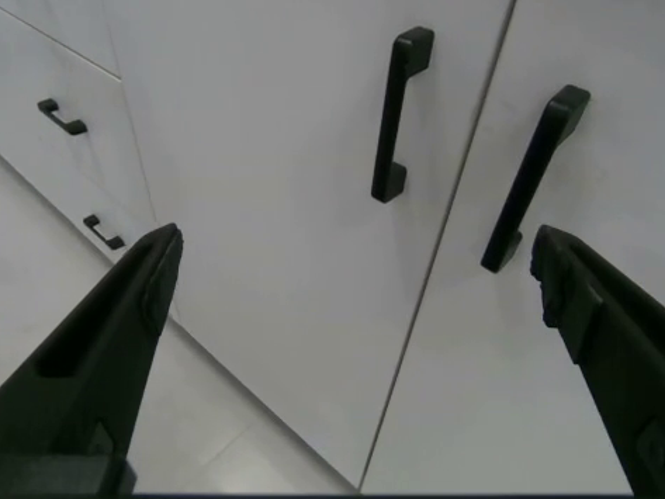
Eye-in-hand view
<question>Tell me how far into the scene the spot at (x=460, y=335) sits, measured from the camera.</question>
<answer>~31.8 cm</answer>
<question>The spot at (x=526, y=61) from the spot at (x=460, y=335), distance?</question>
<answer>~18.2 cm</answer>
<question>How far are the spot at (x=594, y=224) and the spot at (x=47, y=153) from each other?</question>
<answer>~89.2 cm</answer>
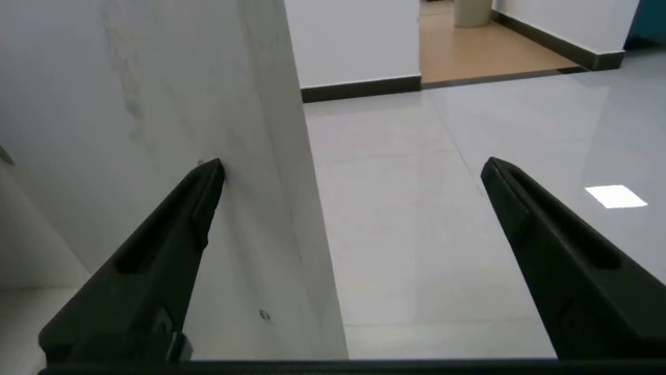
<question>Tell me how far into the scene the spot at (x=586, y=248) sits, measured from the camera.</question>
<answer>~8.4 cm</answer>
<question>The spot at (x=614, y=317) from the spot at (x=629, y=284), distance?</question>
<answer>~1.0 cm</answer>
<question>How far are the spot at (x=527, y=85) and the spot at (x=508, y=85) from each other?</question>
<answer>~7.2 cm</answer>
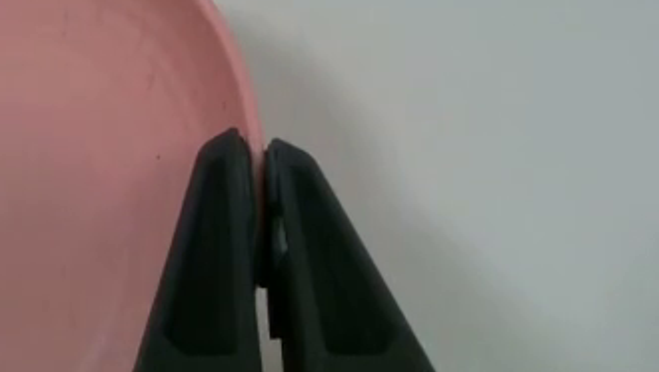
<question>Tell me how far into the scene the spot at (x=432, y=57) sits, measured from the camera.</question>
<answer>~19.3 cm</answer>
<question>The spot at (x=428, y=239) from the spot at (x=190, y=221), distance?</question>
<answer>~8.1 cm</answer>
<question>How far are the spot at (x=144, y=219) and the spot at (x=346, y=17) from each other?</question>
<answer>~9.6 cm</answer>
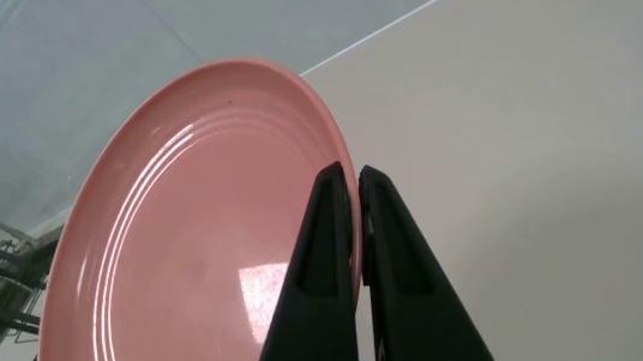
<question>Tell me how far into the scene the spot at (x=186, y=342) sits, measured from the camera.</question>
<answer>~15.0 cm</answer>
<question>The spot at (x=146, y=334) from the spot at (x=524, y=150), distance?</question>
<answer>~29.5 cm</answer>
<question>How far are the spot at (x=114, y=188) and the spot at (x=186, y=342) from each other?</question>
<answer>~8.2 cm</answer>
